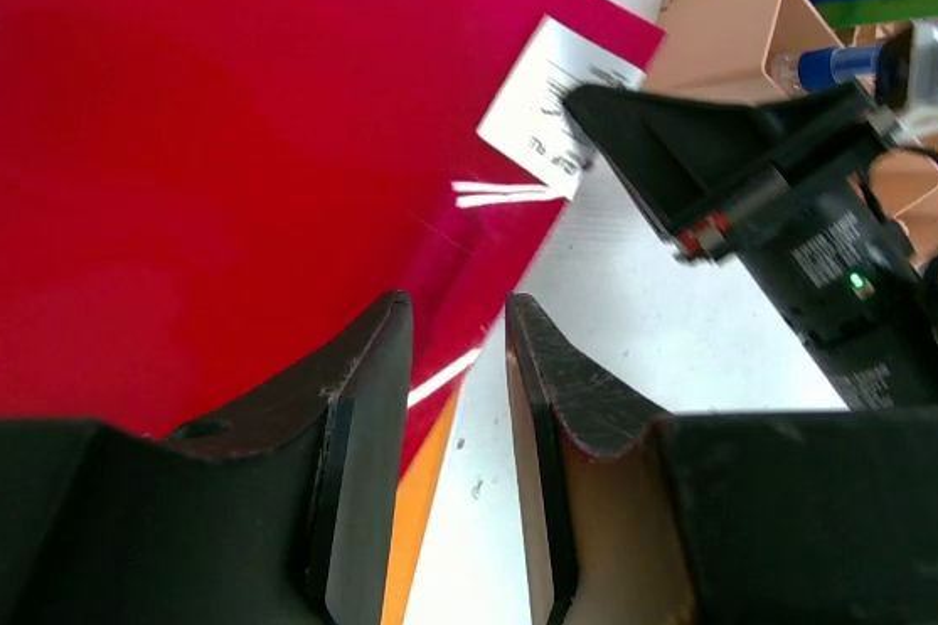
Prompt: Moving the red notebook toward the white label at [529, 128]: is that a move to the left or to the right in this view?
Response: right

Prompt: Advancing 0.06 m: do the gripper fingertips pass the white label? Reply YES or NO.
Response: NO

Prompt: Hey, if I nudge the gripper 0.3 m forward, are the fingertips going to end up past the red notebook? Reply YES or NO.
Response: YES

